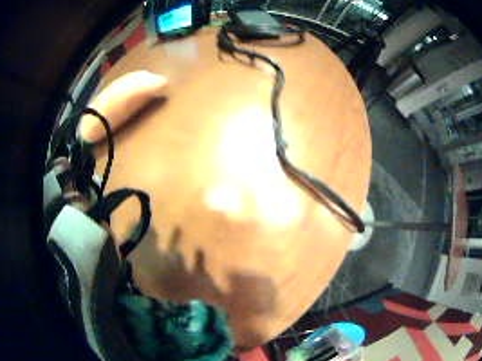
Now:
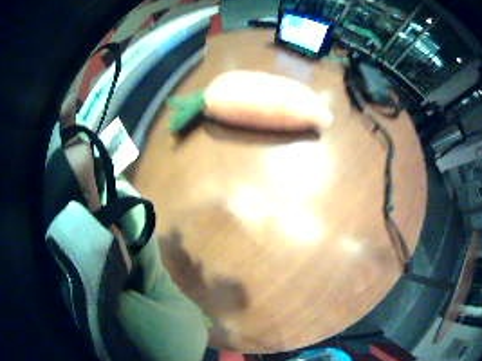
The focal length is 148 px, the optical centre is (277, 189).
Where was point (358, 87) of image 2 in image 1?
[235, 32]
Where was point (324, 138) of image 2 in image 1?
[172, 102]
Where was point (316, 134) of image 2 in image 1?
[164, 102]
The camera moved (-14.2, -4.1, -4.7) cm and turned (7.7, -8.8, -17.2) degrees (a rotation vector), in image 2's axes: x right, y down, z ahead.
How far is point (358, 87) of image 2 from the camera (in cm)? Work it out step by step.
Match in image 1: (235, 32)
Lens distortion: too large to triangulate
Depth ≈ 24.2 cm
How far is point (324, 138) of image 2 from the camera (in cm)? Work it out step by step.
Match in image 1: (172, 102)
Lens distortion: too large to triangulate
Depth ≈ 20.8 cm
